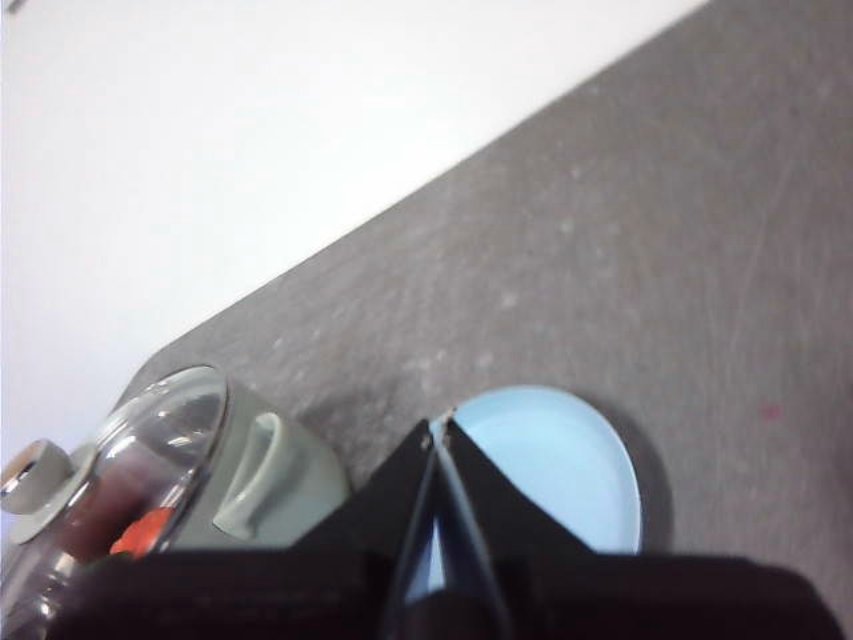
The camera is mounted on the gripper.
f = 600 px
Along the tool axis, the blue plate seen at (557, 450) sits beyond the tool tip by 7.8 inches.
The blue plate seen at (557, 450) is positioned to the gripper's right.
